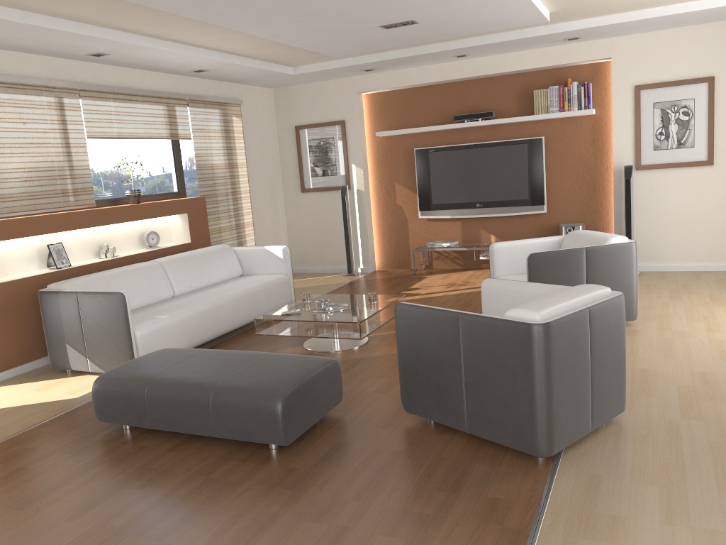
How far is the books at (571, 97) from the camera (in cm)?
706.6
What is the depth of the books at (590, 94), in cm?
698.7
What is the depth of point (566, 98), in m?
7.063
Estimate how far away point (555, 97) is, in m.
7.095
